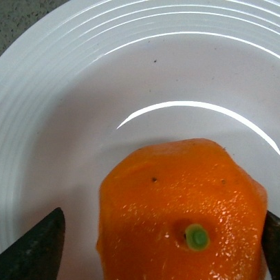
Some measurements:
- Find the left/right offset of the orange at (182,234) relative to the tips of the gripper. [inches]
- Right by 0.2 inches.
